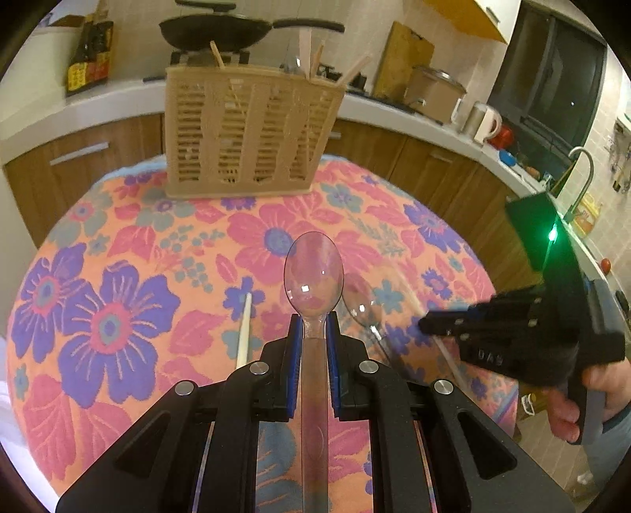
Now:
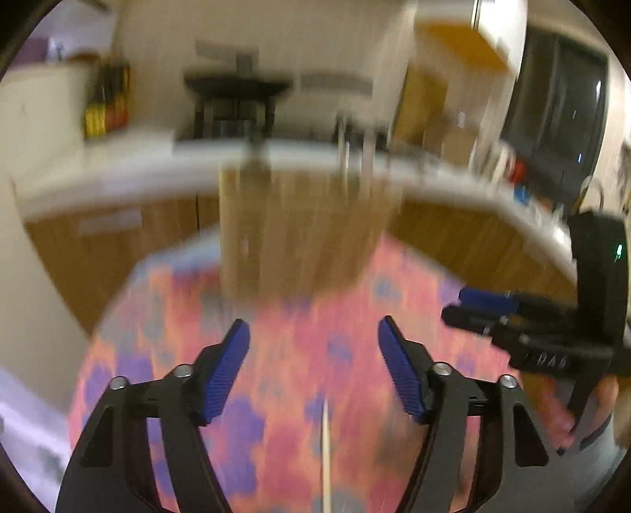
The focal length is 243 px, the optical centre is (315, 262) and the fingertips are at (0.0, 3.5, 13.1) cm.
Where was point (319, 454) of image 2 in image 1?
[234, 346]
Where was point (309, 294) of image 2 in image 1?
[252, 193]
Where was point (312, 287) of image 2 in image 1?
[255, 184]
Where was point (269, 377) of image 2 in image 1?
[191, 263]
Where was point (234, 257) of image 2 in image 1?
[174, 155]
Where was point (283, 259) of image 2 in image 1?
[223, 157]
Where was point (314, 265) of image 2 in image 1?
[256, 164]
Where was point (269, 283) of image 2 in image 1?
[208, 179]
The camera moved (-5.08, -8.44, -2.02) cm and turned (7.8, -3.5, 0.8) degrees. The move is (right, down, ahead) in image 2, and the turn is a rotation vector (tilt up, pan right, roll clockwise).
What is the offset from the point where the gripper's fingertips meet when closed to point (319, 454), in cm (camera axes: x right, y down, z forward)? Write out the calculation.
Match in image 1: (234, 346)
Lens distortion: too large to triangulate
Estimated depth: about 16.7 cm
Right of the camera: about 0.3 cm
Down from the camera: about 17.1 cm
From the fingertips = (right, down, depth) - fingertips = (0.3, 17.1, 16.7) - (0.0, 3.5, 13.1) = (0.3, 13.6, 3.6) cm
Between the fingers? no
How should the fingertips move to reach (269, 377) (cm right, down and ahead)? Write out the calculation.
Match in image 1: (191, 263)
Lens distortion: too large to triangulate
Estimated depth: about 21.8 cm
Right of the camera: about -4.6 cm
Down from the camera: about 11.4 cm
From the fingertips = (right, down, depth) - fingertips = (-4.6, 11.4, 21.8) - (0.0, 3.5, 13.1) = (-4.6, 7.9, 8.7) cm
Between the fingers? no
